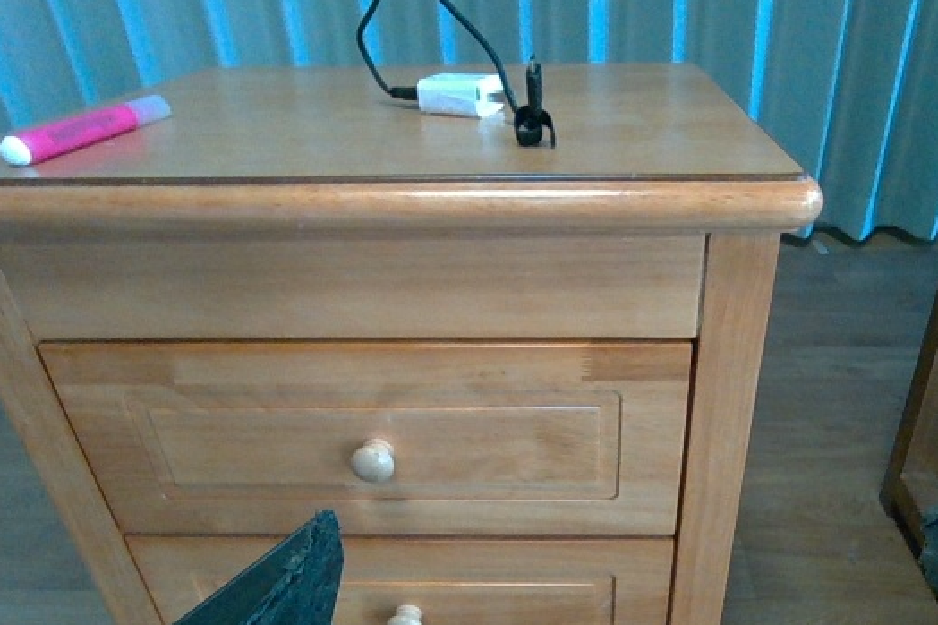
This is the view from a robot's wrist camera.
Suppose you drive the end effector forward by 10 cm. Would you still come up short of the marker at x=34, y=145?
Yes
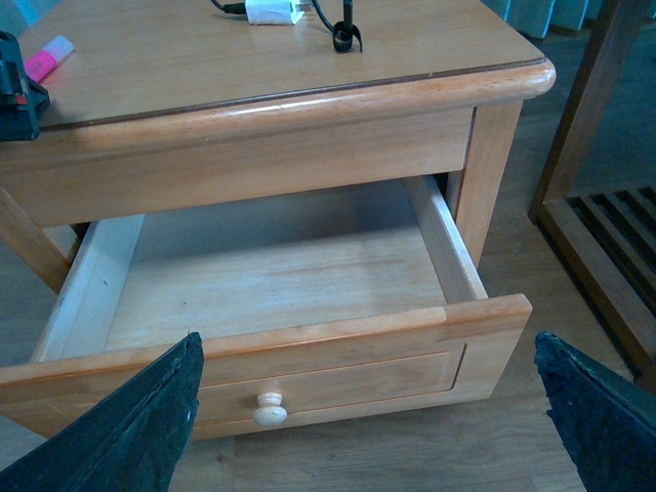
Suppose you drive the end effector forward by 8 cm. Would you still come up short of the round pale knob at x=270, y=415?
Yes
